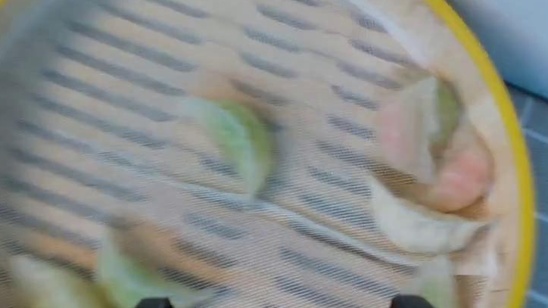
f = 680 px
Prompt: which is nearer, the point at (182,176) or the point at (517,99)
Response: point at (182,176)

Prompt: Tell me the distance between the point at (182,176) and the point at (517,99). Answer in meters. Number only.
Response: 0.187

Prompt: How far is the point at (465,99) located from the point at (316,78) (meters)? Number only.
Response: 0.071

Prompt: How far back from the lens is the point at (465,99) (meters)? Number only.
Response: 0.327

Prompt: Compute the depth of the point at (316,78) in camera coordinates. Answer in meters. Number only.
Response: 0.338

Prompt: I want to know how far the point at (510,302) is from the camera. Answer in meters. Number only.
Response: 0.299

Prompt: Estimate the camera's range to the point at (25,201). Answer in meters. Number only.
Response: 0.320

